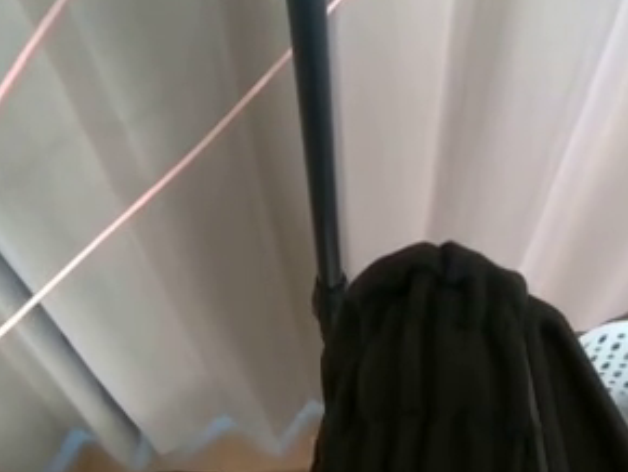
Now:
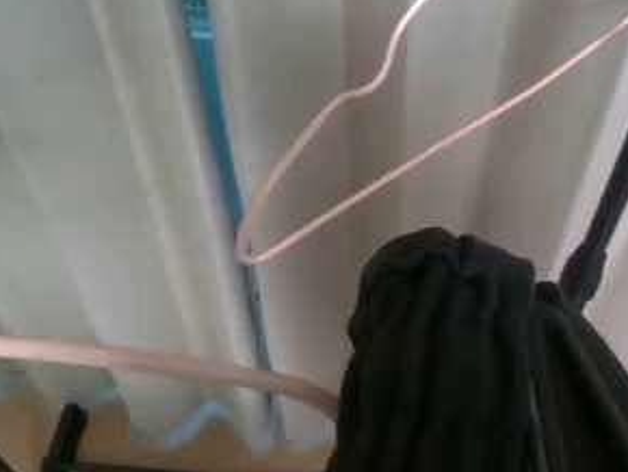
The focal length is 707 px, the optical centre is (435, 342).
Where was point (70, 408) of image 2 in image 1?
out of view
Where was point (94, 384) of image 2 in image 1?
out of view
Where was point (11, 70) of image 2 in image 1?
out of view
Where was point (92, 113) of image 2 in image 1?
out of view
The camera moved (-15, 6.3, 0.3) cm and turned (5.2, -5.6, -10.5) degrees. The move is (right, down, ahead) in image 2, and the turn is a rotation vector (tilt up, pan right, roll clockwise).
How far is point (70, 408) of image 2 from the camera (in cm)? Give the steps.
Same point in image 1: out of view, so can't triangulate
Estimated depth ≈ 135.5 cm
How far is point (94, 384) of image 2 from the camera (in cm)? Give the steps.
Same point in image 1: out of view, so can't triangulate
Estimated depth ≈ 133.3 cm
